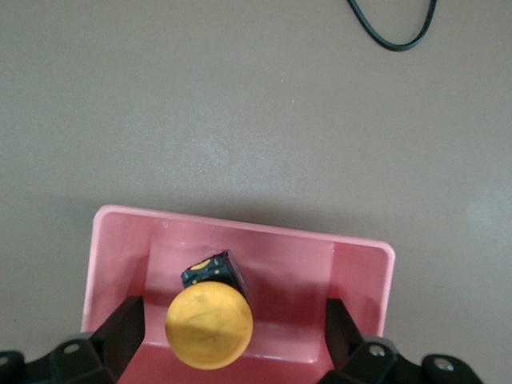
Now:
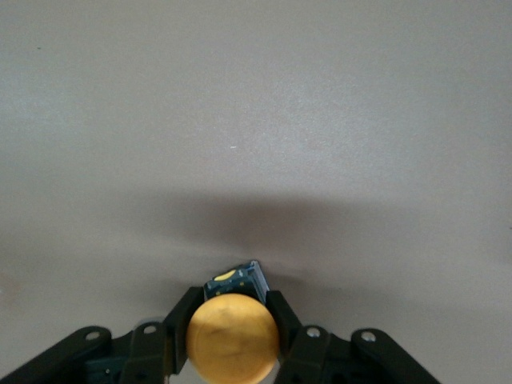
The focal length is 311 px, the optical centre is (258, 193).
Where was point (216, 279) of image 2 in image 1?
moved
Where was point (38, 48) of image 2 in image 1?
out of view
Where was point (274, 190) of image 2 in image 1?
out of view
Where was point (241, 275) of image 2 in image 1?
moved
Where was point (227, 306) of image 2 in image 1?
moved
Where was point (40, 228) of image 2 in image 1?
out of view
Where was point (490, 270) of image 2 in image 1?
out of view
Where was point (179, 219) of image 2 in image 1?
out of view
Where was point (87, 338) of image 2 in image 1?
on the gripper
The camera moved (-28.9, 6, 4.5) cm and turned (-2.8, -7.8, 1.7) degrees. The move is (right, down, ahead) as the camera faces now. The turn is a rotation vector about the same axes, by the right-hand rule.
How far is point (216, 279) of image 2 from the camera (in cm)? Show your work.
In image 1: it moved, so can't triangulate
Estimated depth ~ 16.9 cm
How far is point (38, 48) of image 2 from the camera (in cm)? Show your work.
In image 1: out of view, so can't triangulate
Estimated depth ~ 20.3 cm
